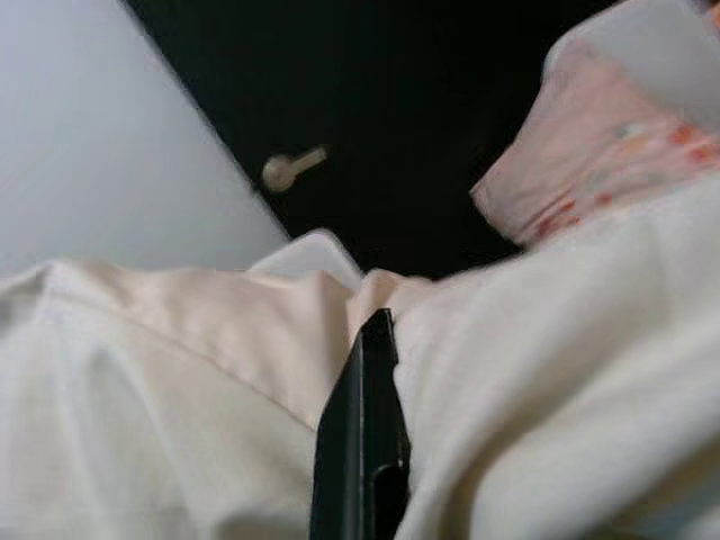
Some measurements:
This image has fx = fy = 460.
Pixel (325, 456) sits 76 millimetres from the camera.
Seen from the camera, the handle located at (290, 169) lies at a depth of 982 millimetres.
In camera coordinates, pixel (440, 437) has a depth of 67 millimetres.
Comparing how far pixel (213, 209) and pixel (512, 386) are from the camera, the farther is pixel (213, 209).
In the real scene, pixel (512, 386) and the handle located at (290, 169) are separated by 960 millimetres, point to point.
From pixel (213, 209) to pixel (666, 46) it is 941 millimetres.
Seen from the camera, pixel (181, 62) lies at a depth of 876 millimetres.
